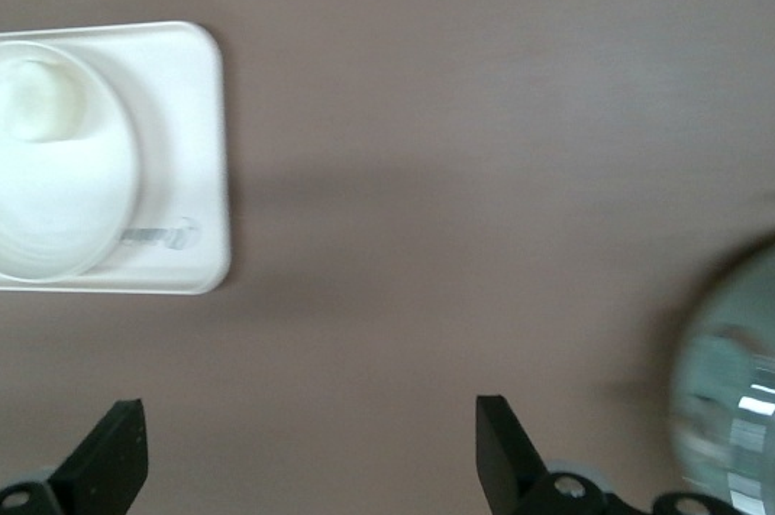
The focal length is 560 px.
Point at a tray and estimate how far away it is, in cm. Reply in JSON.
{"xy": [194, 167], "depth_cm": 45.3}
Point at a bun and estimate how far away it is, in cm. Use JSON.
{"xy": [31, 104], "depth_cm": 44.3}
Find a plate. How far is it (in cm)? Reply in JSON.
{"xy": [28, 178], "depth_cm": 47.9}
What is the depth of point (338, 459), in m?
0.467
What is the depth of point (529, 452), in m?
0.117
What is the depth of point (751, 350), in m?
0.320
